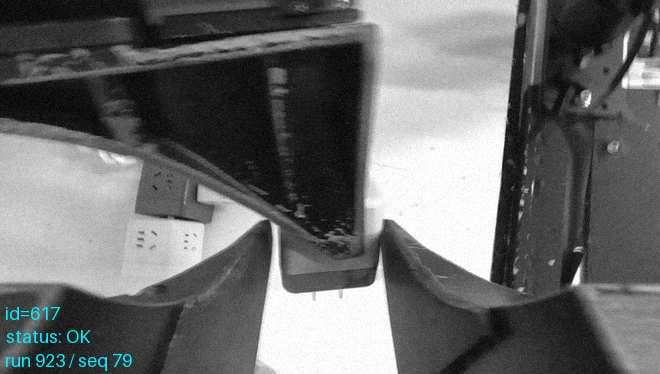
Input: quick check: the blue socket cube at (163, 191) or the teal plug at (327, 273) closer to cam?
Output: Looks like the teal plug.
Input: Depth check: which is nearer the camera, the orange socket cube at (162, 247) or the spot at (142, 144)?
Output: Looks like the spot at (142, 144).
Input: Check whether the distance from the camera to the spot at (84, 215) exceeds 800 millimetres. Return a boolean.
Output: False
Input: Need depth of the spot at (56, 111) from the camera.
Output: The depth is 74 millimetres.
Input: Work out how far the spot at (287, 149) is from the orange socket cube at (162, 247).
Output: Close to 273 millimetres.
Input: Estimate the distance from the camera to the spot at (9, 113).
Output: Estimated at 71 millimetres.
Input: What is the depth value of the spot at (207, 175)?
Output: 94 millimetres from the camera.
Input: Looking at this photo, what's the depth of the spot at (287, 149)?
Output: 97 millimetres, roughly.
